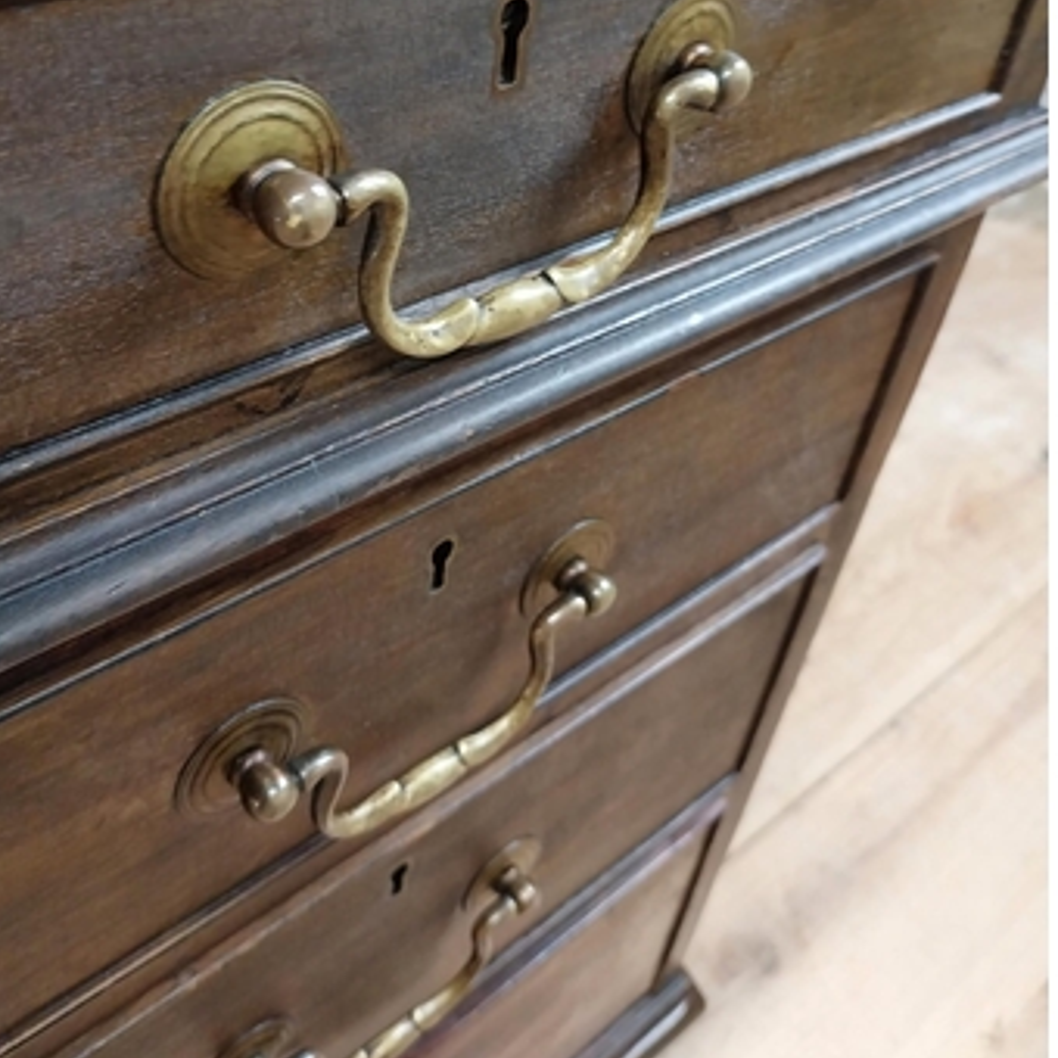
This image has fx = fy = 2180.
Q: is the keyhole at pixel 511,38 closer than 30 inches to the camera
A: Yes
Q: hey which is further back, pixel 826,23 or the brass backplate at pixel 228,163
A: pixel 826,23
Q: Is it more than 20 inches from the camera to the brass hardware at pixel 306,191?
A: No
Q: what is distance of the top drawer at pixel 409,101 to the camera
[inches] Number only.
A: 16.6
